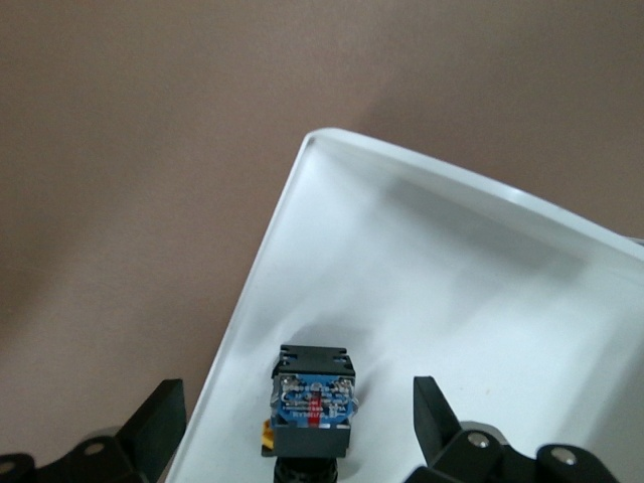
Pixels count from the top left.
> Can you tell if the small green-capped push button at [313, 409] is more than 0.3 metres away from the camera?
No.
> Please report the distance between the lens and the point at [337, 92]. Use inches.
I'd say 10 inches.
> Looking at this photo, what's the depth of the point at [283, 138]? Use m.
The depth is 0.24 metres.
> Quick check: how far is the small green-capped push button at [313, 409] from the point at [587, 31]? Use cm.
About 28 centimetres.
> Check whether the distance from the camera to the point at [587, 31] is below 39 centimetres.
Yes.
